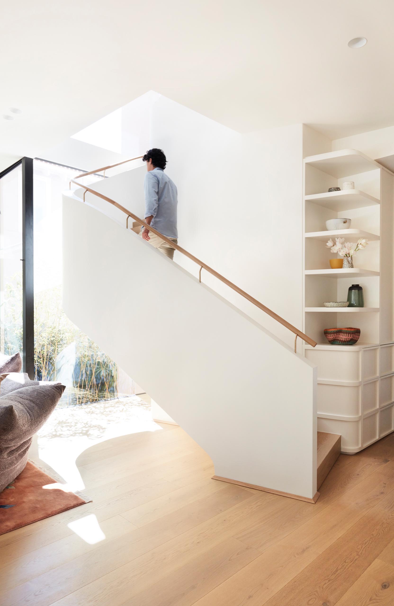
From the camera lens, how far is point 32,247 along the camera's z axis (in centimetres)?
505

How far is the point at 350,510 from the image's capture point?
259cm

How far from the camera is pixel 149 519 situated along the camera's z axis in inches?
96.6

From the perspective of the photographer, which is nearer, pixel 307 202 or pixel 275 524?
pixel 275 524

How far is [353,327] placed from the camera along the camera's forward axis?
13.4 feet

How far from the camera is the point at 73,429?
4207mm

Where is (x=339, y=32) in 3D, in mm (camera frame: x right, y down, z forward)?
(888, -1691, 2574)

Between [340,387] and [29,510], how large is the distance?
2.58 m

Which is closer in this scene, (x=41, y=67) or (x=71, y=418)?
(x=41, y=67)

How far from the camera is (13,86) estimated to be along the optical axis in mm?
3314

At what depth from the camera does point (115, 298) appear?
3572 millimetres

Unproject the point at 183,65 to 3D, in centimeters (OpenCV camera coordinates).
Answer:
(-10, -170, 294)

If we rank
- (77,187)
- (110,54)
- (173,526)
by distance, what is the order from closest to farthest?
(173,526) → (110,54) → (77,187)

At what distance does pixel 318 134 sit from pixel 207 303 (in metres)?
2.27

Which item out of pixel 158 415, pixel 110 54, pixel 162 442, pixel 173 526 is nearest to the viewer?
pixel 173 526

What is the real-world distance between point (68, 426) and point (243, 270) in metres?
2.45

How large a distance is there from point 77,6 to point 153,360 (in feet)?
7.84

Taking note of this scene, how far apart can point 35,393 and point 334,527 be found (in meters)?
2.03

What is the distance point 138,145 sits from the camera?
254 inches

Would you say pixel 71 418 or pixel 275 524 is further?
pixel 71 418

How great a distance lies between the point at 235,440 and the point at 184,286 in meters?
1.18

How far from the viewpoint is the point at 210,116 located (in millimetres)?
3795

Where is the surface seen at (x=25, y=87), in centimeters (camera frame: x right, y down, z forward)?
(-138, -174, 333)
